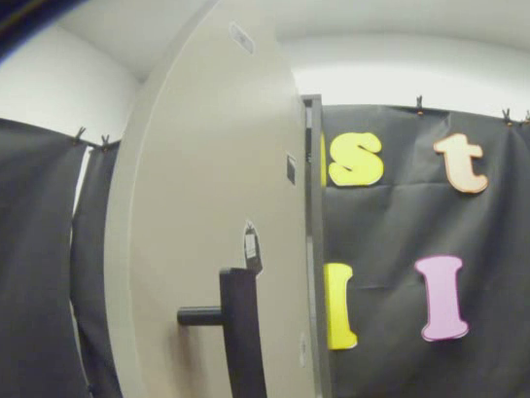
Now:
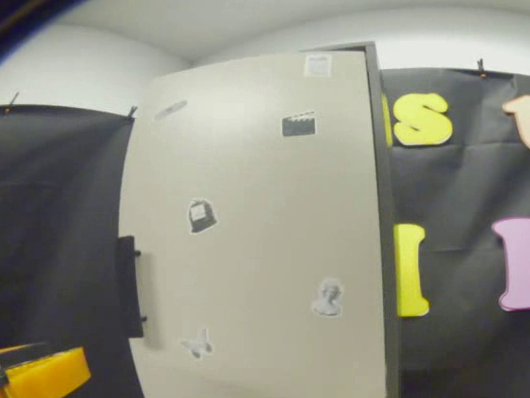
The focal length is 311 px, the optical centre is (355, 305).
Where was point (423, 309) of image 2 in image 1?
[351, 342]
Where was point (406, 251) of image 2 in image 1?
[335, 289]
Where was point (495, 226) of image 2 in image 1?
[417, 264]
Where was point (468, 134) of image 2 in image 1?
[398, 174]
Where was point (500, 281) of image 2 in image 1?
[422, 315]
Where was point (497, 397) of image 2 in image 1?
out of view
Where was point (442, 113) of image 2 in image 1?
[375, 153]
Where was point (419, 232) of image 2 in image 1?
[347, 270]
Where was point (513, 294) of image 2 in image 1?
[435, 326]
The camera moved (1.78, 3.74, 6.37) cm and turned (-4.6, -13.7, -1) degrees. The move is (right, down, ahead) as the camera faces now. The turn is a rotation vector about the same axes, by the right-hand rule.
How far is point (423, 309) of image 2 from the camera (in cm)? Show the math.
Same point in image 1: (351, 342)
Lens distortion: small
With the camera's turn undone = (351, 342) rotated by (4.6, 13.7, 1) degrees = (426, 318)
Parallax in y = 318 - 309 = 9 px, too small to triangulate
Depth ~ 83.7 cm
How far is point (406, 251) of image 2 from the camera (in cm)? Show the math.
Same point in image 1: (335, 289)
Lens distortion: too large to triangulate
Depth ~ 83.6 cm
